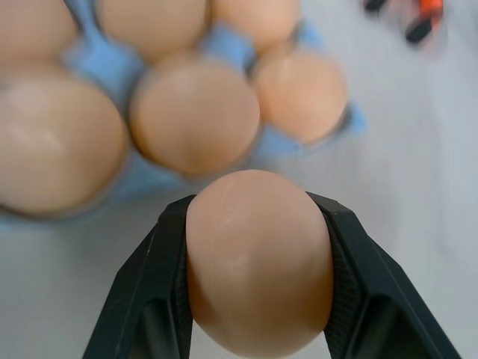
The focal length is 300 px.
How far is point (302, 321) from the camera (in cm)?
6.5
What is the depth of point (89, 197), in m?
0.088
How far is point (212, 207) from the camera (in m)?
0.069
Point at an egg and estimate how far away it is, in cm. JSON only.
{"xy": [261, 268], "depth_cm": 6.2}
